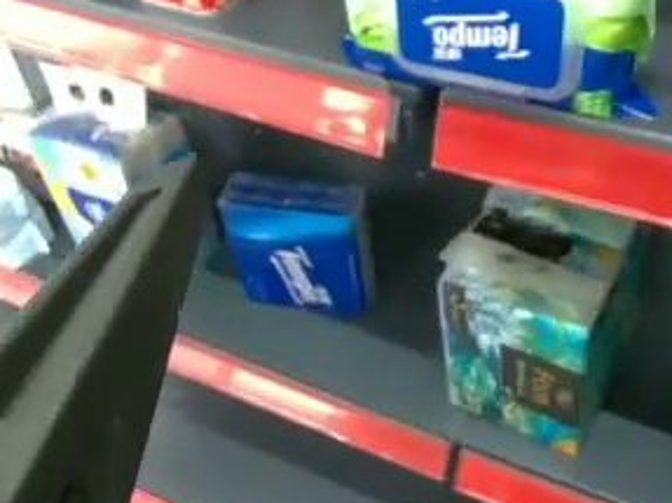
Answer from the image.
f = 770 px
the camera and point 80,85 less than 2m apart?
yes
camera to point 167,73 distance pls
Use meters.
0.530m
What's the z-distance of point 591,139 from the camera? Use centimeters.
40.4cm
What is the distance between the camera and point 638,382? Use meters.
0.715m
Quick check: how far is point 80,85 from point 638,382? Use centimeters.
61.8cm
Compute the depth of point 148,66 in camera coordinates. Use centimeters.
53.7cm
